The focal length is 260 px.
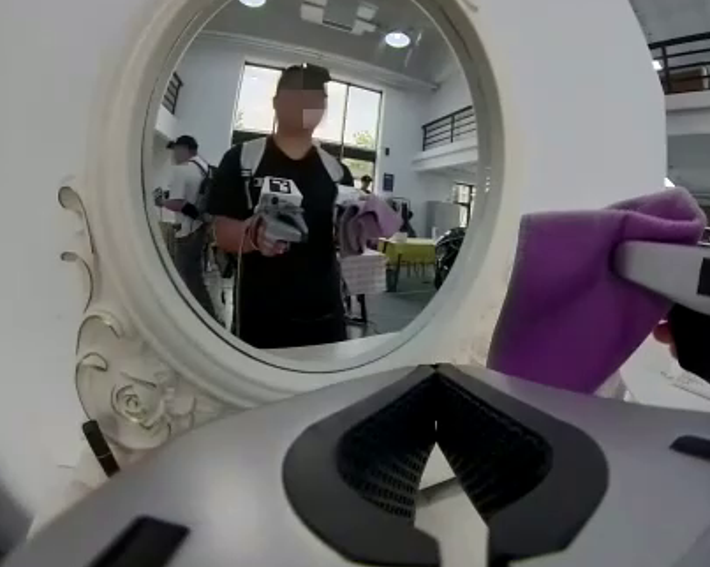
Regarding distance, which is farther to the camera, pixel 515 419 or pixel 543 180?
pixel 543 180

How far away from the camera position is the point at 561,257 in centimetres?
12.9

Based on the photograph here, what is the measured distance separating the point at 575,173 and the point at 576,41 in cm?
34.7

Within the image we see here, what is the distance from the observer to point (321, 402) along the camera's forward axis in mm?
87

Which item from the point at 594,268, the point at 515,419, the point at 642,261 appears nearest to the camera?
the point at 515,419

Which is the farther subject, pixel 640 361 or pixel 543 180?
pixel 640 361

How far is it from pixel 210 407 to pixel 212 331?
92mm

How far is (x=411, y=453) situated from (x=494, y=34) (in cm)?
50.7

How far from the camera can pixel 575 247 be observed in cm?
12.3

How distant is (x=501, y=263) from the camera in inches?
14.42

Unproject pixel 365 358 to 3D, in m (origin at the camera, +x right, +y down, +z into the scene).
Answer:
(0.013, 0.106, 0.383)

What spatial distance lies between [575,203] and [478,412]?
1.909 ft

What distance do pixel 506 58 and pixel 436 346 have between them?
1.531ft

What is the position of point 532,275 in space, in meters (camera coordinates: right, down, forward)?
(0.111, -0.002, 0.144)

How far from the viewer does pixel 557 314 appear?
0.464 ft

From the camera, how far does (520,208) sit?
0.35 metres

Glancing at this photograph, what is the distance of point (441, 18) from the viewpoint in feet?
0.89

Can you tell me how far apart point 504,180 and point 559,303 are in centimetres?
27.3

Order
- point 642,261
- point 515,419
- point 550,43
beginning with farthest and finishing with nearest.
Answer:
1. point 550,43
2. point 642,261
3. point 515,419

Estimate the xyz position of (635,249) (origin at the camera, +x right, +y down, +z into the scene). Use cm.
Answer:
(15.3, -1.3, 9.5)

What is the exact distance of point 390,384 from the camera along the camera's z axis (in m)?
0.10

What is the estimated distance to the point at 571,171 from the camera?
0.39 metres

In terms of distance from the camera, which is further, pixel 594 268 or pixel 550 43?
pixel 550 43
